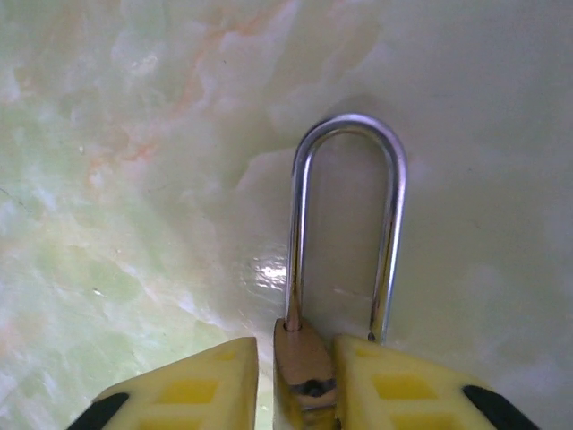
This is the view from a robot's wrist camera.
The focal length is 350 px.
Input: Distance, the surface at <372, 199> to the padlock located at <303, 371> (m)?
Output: 0.043
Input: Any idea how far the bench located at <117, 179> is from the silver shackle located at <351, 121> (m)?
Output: 0.078
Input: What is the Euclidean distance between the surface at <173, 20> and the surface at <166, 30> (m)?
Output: 0.003
